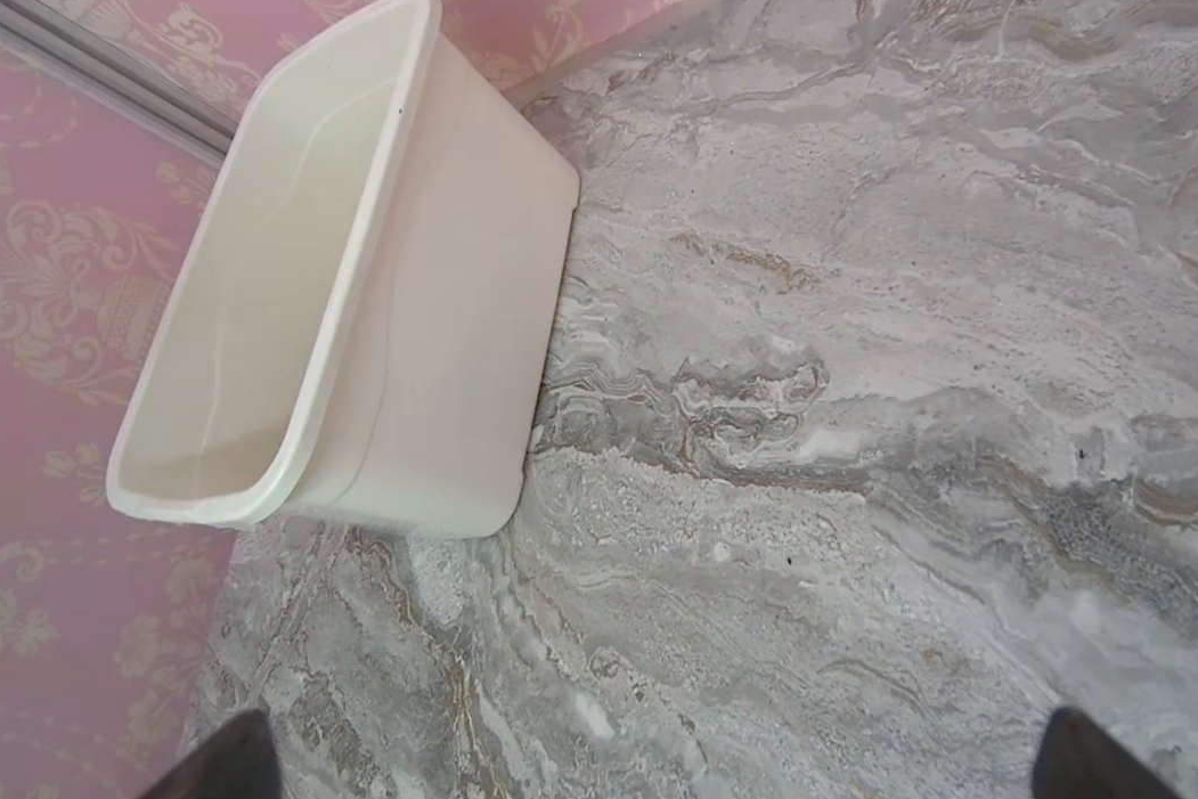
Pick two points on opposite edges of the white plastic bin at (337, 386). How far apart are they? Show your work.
True span ≈ 27.1 cm
Edges: (195, 234), (553, 305)
Span in pixels = sqrt((553 - 195)^2 + (305 - 234)^2) = 365 px
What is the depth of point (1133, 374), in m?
0.337
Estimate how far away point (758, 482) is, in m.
0.426
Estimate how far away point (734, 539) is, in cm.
42.1
